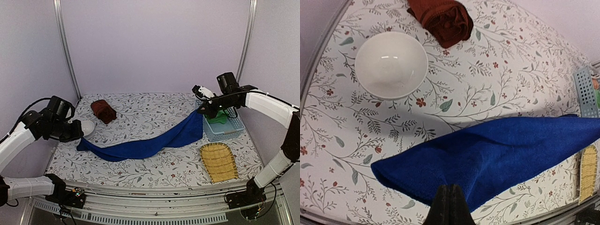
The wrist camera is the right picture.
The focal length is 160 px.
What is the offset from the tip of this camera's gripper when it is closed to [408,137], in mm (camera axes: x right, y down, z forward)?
(-71, -4, 182)

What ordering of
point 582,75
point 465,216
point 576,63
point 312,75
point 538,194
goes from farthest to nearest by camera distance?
1. point 576,63
2. point 582,75
3. point 538,194
4. point 312,75
5. point 465,216

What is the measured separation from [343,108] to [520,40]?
0.50 m

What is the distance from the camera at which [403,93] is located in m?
0.23

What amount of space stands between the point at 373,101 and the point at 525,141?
1.088 feet

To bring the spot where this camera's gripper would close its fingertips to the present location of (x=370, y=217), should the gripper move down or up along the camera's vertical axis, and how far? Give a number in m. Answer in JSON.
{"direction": "down", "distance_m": 0.141}

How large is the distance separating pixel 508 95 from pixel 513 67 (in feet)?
0.28

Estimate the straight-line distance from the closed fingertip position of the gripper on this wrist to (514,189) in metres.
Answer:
0.30

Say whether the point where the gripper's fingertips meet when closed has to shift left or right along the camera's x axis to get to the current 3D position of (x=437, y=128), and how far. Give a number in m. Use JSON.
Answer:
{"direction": "left", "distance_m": 0.021}

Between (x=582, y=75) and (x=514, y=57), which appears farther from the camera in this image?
(x=582, y=75)

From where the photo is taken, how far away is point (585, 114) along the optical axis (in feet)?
1.49

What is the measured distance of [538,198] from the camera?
1.107 ft

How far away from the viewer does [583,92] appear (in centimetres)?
46.1

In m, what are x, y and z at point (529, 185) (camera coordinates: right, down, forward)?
(0.203, 0.188, 0.336)

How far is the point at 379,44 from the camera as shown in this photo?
234 mm

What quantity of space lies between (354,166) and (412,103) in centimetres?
15.9

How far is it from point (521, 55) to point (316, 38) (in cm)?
53.8

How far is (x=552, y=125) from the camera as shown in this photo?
342mm

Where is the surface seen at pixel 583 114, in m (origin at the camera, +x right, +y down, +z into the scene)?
(0.518, 0.015, 0.463)

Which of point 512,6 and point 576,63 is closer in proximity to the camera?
point 512,6

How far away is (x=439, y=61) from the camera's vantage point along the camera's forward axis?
0.33 metres

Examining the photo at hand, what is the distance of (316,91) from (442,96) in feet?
0.83

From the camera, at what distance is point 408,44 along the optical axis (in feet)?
0.82

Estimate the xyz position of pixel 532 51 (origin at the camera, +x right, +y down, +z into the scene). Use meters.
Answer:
(0.265, -0.185, 0.435)

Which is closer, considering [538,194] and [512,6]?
[538,194]

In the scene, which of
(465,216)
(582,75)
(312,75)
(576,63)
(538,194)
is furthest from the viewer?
(576,63)

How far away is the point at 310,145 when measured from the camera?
21.2 cm
